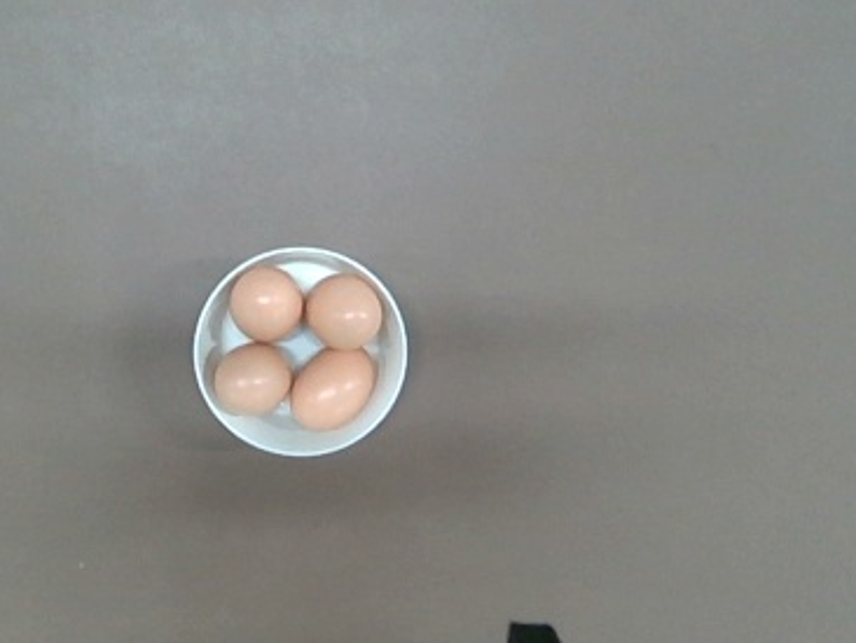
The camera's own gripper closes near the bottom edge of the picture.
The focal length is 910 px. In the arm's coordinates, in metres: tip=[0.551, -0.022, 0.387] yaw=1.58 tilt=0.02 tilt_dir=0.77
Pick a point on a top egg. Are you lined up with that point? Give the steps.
Top egg: at (263, 298)
Where the gripper would land: (275, 340)
Gap right in the image ≈ -0.007 m
Gap up in the image ≈ 0.024 m
Image right, in the arm's axes = (cos(yaw), sin(yaw)) = (cos(1.58), sin(1.58)) = (-0.009, 1.000)
Image up, in the arm's axes = (-sin(yaw), cos(yaw)) = (-1.000, -0.009)
Move = gap right · image right + gap up · image up = -0.007 · (-0.009, 1.000) + 0.024 · (-1.000, -0.009) = (-0.024, -0.007) m
Target = tip + move = (0.551, -0.022) + (-0.024, -0.007) = (0.527, -0.029) m
Distance to move = √((-0.024)² + (-0.007)²) = 0.025 m
Lined up (within 0.02 m)? 0.025 ≥ 0.02, so no
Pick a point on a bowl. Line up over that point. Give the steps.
Bowl: at (272, 431)
Where the gripper would land: (275, 340)
Gap right in the image ≈ -0.004 m
Gap up in the image ≈ -0.055 m
Image right, in the arm's axes = (cos(yaw), sin(yaw)) = (cos(1.58), sin(1.58)) = (-0.009, 1.000)
Image up, in the arm's axes = (-sin(yaw), cos(yaw)) = (-1.000, -0.009)
Move = gap right · image right + gap up · image up = -0.004 · (-0.009, 1.000) + (-0.055) · (-1.000, -0.009) = (0.055, -0.004) m
Target = tip + move = (0.551, -0.022) + (0.055, -0.004) = (0.606, -0.026) m
Distance to move = √(0.055² + (-0.004)²) = 0.055 m
Lined up before the move (within 0.02 m)? 0.055 ≥ 0.02, so no
